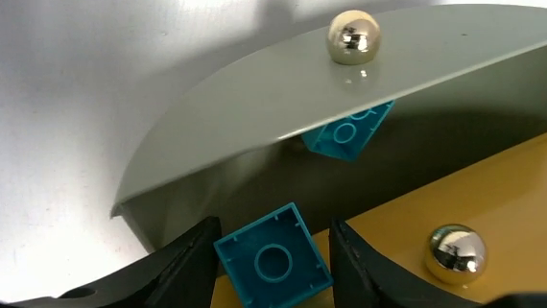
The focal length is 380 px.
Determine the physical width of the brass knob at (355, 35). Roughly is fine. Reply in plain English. Around 21 millimeters across.
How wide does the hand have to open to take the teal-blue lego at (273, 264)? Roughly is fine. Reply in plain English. roughly 31 millimeters
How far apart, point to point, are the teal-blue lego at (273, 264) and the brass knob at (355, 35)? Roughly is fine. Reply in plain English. 95 millimeters or so.
